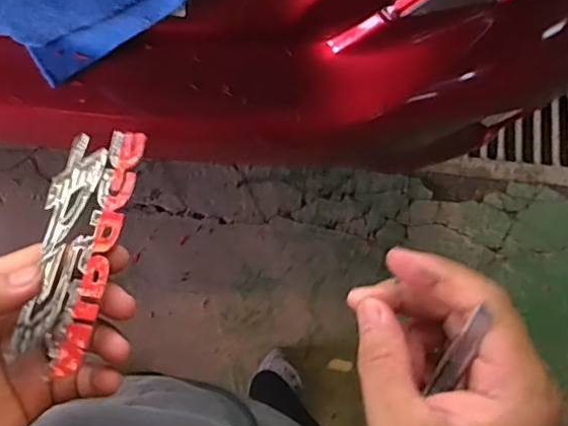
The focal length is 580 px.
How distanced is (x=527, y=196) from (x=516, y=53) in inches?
27.35

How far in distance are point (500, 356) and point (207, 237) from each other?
46.43 inches

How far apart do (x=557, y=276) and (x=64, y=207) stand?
1.465 m

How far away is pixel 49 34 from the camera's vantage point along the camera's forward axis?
73.2 centimetres

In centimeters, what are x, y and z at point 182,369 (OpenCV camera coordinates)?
(-23.9, 36.0, 134.3)

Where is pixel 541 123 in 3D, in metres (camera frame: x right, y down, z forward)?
(0.684, -0.245, 1.639)

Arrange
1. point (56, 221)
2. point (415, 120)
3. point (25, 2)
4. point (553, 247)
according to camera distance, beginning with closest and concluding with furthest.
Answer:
point (56, 221)
point (25, 2)
point (415, 120)
point (553, 247)

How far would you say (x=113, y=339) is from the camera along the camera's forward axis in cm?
28.8

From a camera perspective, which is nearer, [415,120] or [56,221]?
[56,221]

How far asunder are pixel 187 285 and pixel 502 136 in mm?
942

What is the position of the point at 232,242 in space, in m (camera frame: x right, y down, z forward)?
(-0.127, 0.071, 1.406)

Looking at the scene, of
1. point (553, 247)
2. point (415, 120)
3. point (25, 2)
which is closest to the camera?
point (25, 2)

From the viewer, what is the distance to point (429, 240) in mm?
1478

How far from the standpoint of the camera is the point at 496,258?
4.950ft

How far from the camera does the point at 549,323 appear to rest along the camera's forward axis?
1522mm

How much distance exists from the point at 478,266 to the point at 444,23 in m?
0.851

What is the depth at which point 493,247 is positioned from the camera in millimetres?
1515

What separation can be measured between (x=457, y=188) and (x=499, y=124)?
559 mm

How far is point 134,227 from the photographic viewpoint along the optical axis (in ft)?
4.670

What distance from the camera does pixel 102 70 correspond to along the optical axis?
2.570 ft

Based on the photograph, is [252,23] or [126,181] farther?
[252,23]

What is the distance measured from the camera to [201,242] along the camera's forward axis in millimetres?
1401

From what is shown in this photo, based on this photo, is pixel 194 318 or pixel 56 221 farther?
pixel 194 318
